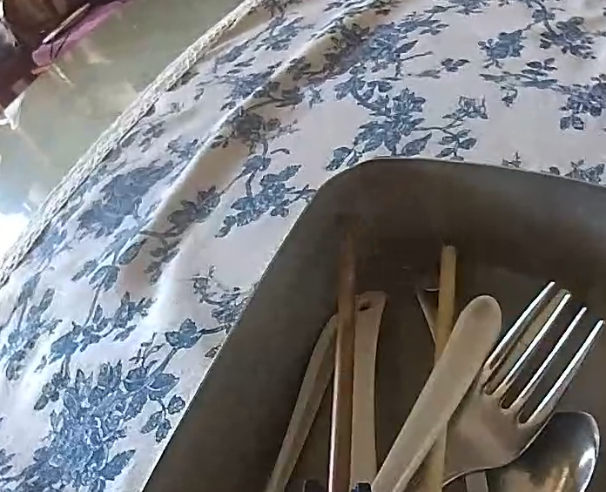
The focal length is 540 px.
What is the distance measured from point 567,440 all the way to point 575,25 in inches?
11.76

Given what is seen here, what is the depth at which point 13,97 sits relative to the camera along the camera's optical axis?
150.7 centimetres

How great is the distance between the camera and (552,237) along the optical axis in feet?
0.556

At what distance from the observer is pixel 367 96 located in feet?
1.046

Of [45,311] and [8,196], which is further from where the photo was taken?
[8,196]

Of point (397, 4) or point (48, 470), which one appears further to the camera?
point (397, 4)

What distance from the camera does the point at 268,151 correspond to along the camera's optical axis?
31.9cm

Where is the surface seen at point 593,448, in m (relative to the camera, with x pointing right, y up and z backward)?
(0.082, -0.053, -0.126)

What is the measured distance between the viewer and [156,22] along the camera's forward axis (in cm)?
62.6

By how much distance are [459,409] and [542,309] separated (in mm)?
40

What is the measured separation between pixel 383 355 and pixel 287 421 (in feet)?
0.139

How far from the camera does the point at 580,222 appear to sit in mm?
157

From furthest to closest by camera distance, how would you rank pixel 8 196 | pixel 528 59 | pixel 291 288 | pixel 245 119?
1. pixel 8 196
2. pixel 245 119
3. pixel 528 59
4. pixel 291 288

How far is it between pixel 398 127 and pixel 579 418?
0.641 feet

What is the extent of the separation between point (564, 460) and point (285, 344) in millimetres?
98

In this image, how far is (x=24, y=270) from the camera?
34.7 centimetres

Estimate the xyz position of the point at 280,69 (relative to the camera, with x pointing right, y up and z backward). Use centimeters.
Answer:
(-1.7, 12.9, -37.5)

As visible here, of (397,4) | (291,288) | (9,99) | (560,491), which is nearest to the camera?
(560,491)

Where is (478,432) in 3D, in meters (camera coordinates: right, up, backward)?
(0.052, -0.053, -0.144)

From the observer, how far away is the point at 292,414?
0.180 meters

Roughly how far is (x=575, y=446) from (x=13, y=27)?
174.9 cm

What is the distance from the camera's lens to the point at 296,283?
181mm
